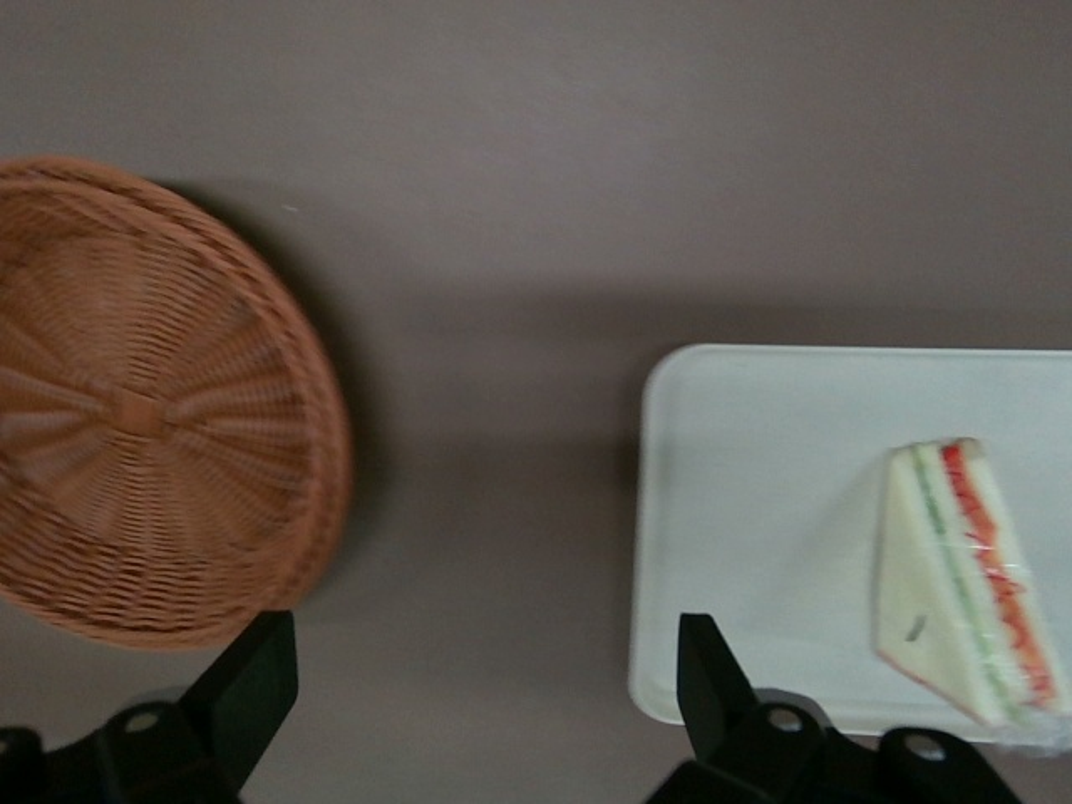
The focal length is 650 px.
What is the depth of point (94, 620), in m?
0.41
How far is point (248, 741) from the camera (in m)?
0.12
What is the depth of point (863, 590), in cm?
41.3
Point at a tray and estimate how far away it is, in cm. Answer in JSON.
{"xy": [754, 505], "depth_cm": 40.1}
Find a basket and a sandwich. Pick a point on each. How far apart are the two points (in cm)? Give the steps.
Basket: pixel (153, 404), depth ≈ 39.9 cm
Sandwich: pixel (970, 578), depth ≈ 34.0 cm
Difference across the image ≈ 47.5 cm
Depth difference = 39.9 - 34.0 = 5.9 cm
Total distance = sqrt(difference across the image^2 + depth difference^2) = sqrt(47.5^2 + 5.9^2) = 47.9 cm
